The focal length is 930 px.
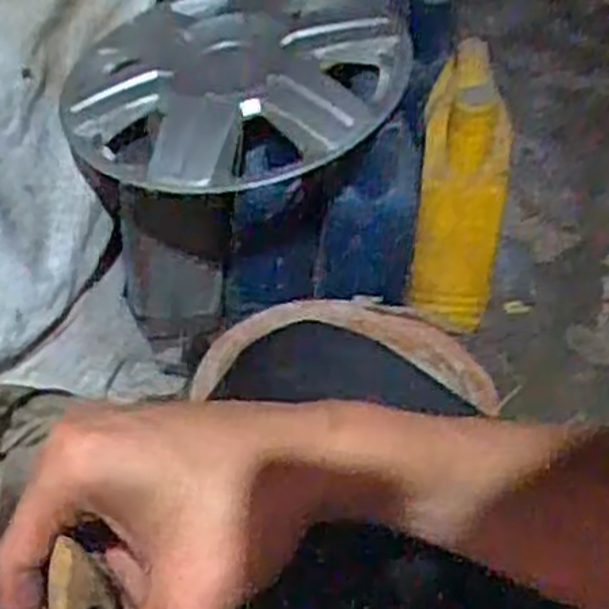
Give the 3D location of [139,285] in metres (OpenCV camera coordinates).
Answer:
(-0.190, -0.021, 1.057)

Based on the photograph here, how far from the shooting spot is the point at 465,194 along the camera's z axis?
99.1cm

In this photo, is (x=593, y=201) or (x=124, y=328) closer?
(x=124, y=328)

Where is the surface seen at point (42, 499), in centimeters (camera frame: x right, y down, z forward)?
(-8.3, 6.2, 28.5)

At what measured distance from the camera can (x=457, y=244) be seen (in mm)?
1044

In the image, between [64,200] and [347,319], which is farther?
[64,200]

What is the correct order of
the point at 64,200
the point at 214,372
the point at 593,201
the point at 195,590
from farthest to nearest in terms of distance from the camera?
the point at 593,201, the point at 64,200, the point at 214,372, the point at 195,590

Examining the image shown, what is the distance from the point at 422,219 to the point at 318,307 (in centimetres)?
17.9

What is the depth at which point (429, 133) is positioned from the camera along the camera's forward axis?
3.048 ft

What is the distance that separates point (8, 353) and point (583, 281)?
68.3cm

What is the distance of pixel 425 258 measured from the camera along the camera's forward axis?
104.1 centimetres

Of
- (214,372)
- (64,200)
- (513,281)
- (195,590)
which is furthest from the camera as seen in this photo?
(513,281)

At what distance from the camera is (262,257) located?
105.8cm

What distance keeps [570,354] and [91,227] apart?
54.1 centimetres

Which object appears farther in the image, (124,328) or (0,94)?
(124,328)

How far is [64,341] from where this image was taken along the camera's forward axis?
3.165 feet

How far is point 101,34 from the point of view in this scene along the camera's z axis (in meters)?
1.043

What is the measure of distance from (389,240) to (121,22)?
380 mm

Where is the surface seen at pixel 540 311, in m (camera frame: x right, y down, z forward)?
(0.278, 0.010, 1.133)

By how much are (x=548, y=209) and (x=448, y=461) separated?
106.1 centimetres

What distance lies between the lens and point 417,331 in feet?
2.919

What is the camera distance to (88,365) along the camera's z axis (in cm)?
99.3

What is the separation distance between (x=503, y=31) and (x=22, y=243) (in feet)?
2.400
